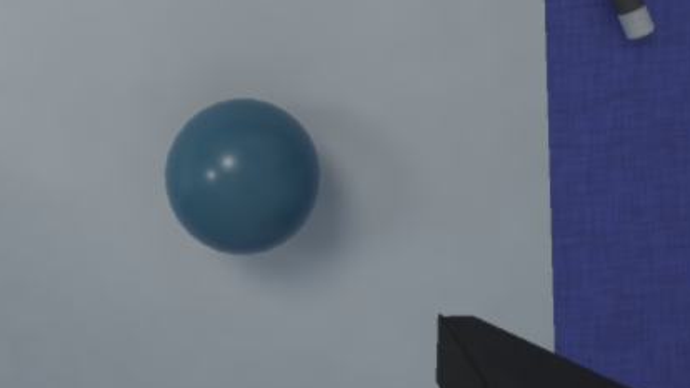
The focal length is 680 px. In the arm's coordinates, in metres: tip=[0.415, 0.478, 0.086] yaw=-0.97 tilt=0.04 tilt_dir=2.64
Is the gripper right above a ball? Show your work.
Ball: pixel (242, 177)
Going straight down, the gripper lands at: (231, 199)
Offset right in the image ≈ 0.005 m
Offset up in the image ≈ 0.009 m
Image right, in the arm's axes = (cos(yaw), sin(yaw)) = (cos(-0.97), sin(-0.97)) = (0.565, -0.825)
Image up, in the arm's axes = (-sin(yaw), cos(yaw)) = (0.825, 0.565)
Move = offset right · image right + offset up · image up = 0.005 · (0.565, -0.825) + 0.009 · (0.825, 0.565) = (0.010, 0.001) m
New position = tip + move = (0.415, 0.478) + (0.010, 0.001) = (0.425, 0.479) m
Length of the move = √(0.010² + 0.001²) = 0.010 m
Lined up (within 0.02 m)? 0.010 < 0.02, so yes
